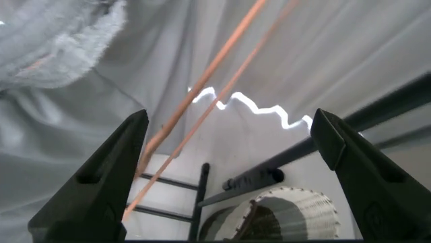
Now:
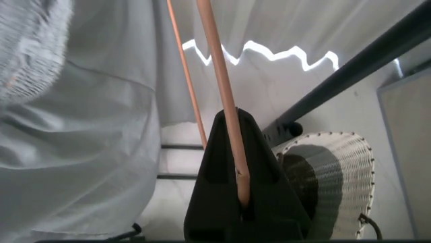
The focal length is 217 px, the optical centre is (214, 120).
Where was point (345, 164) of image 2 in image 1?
[311, 224]
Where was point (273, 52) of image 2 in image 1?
[258, 107]
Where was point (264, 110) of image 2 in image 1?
[241, 158]
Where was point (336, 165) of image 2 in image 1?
[302, 223]
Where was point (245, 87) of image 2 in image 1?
[227, 132]
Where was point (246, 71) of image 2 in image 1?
[231, 117]
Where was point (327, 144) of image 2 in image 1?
[297, 200]
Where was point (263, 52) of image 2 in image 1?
[249, 105]
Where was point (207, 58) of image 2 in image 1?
[196, 96]
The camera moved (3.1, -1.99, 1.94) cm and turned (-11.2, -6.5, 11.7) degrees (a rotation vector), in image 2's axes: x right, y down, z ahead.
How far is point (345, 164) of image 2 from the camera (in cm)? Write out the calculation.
In image 1: (311, 224)
Lens distortion: small
With the camera's turn undone = (311, 224) rotated by (11.2, 6.5, -11.7) degrees = (350, 157)
Parallax in y = 157 - 164 = -7 px, too small to triangulate
Depth ≈ 79.5 cm
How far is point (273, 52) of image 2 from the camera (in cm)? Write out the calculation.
In image 1: (258, 107)
Lens distortion: small
With the camera's turn undone = (258, 107) rotated by (11.2, 6.5, -11.7) degrees = (278, 51)
Parallax in x = 278 - 273 = 5 px, too small to triangulate
Depth ≈ 126.2 cm
